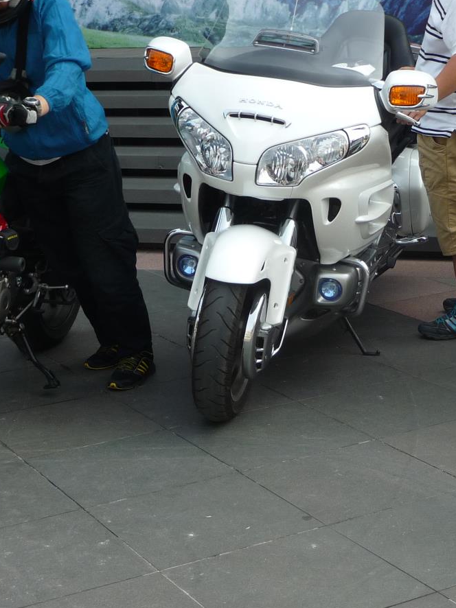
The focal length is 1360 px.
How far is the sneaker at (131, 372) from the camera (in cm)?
505.2
